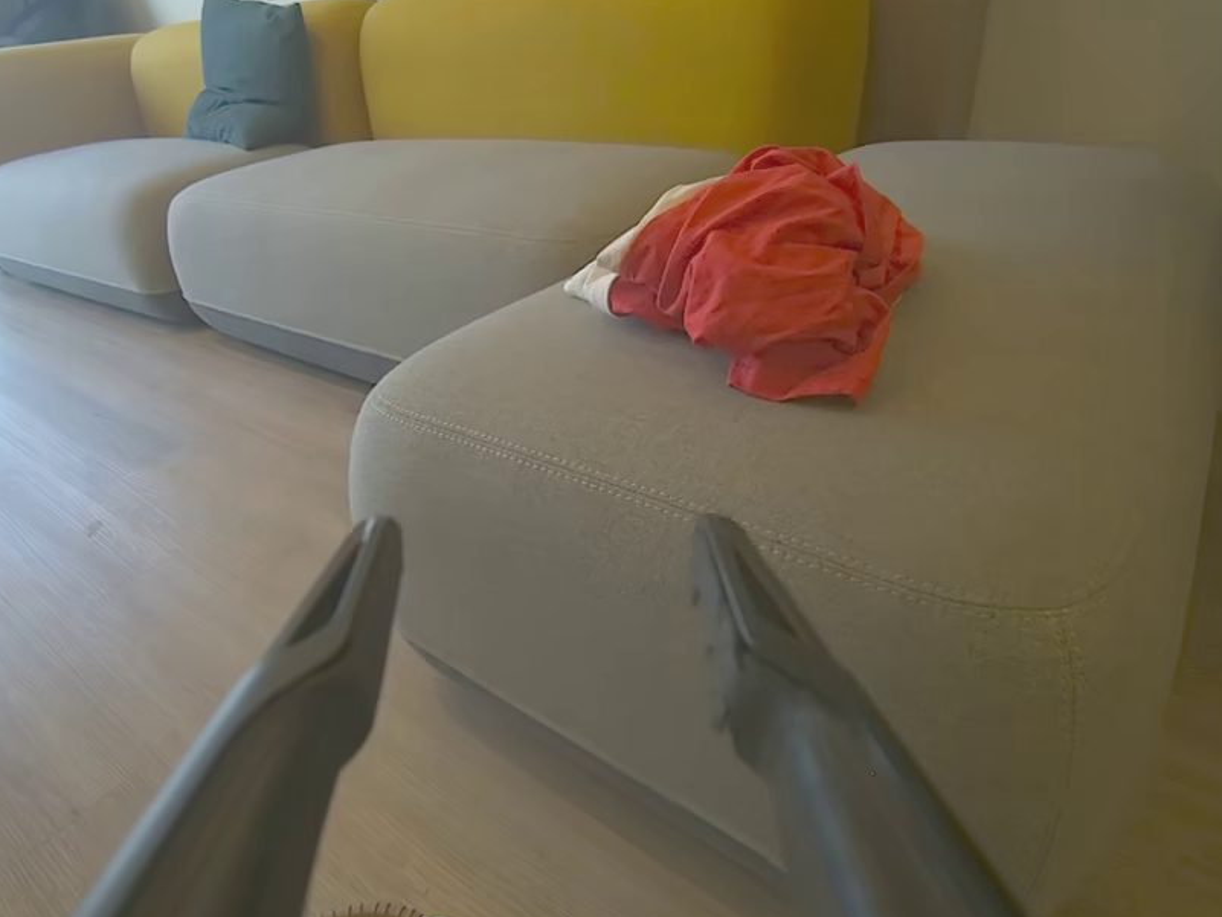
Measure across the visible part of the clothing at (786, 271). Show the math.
Actual span ≈ 17.4 cm
Edges: (659, 200), (888, 328)
Span in pixels = √((888 - 659)² + (328 - 200)²) = 262 px
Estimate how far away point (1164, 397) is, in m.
0.46
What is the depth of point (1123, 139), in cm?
126.5
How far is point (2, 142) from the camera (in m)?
2.06
